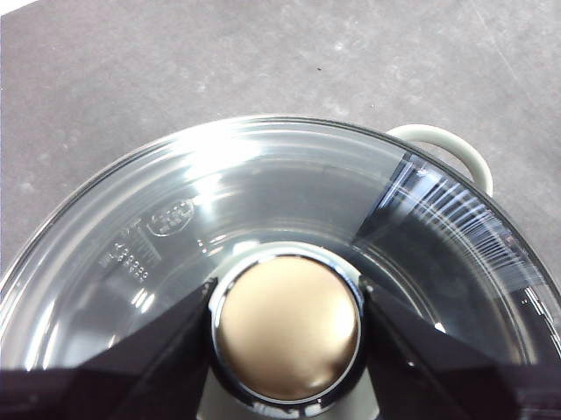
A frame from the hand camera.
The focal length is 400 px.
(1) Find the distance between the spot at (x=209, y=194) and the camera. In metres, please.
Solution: roughly 0.22 metres
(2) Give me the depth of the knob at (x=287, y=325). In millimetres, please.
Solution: roughly 106 millimetres
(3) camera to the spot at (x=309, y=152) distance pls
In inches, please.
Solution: roughly 9 inches
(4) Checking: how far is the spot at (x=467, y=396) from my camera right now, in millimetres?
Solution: roughly 64 millimetres
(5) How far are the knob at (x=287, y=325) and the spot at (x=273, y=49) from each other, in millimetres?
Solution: roughly 384 millimetres
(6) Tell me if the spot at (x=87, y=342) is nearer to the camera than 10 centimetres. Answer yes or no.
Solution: no
